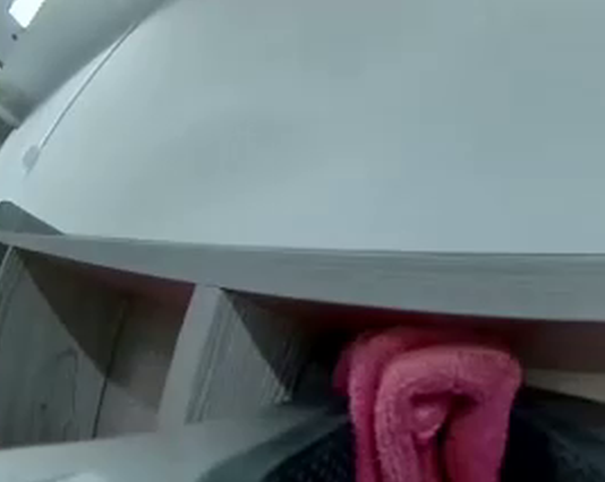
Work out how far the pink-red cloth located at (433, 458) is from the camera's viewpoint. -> 76 millimeters.
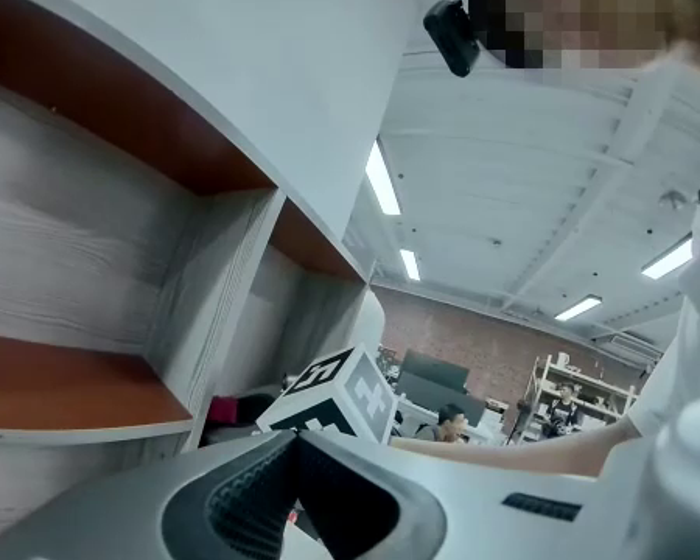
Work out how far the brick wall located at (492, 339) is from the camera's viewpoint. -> 4556 millimeters.
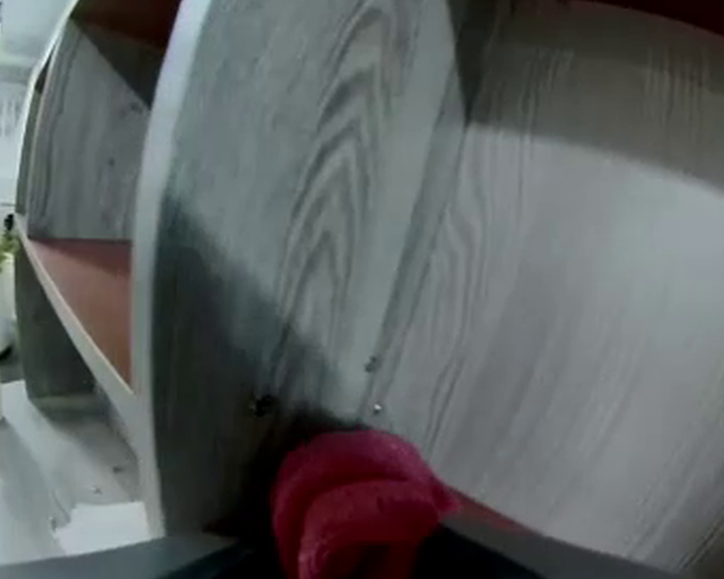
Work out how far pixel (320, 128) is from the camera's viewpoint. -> 81 millimeters.
